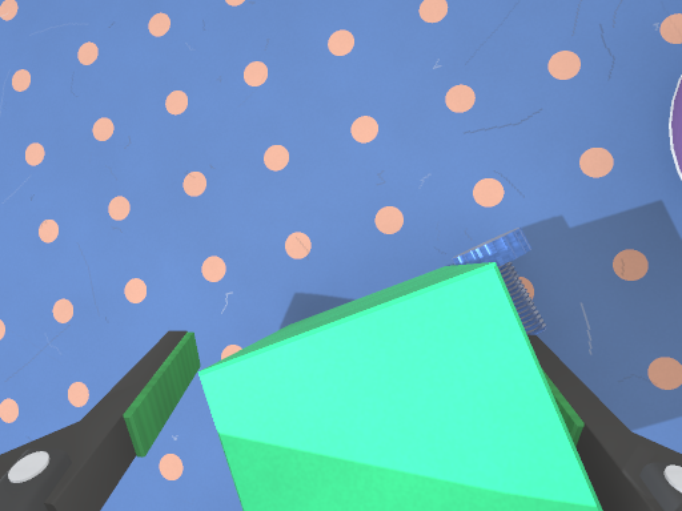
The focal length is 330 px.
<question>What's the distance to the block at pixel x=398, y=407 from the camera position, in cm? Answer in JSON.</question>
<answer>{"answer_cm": 5.1}</answer>
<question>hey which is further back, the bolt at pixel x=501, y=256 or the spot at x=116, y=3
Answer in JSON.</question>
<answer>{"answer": "spot at x=116, y=3"}</answer>
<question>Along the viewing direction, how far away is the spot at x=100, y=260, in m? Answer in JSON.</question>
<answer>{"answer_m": 0.121}</answer>
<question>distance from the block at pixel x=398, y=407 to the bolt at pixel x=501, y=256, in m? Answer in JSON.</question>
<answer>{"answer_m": 0.049}</answer>
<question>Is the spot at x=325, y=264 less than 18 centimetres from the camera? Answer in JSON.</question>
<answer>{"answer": true}</answer>
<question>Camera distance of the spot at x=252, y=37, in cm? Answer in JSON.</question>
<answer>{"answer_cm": 11.5}</answer>
